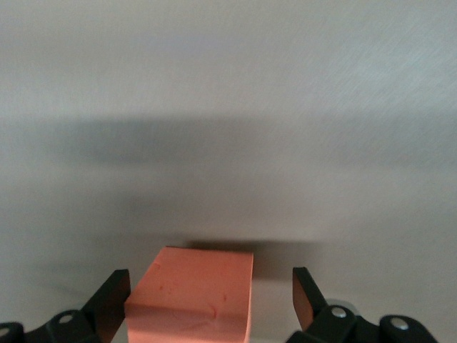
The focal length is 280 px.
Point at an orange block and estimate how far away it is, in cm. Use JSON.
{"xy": [191, 296], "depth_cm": 13.4}
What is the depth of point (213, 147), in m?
0.168
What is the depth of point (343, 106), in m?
0.154
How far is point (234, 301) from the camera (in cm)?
13.2
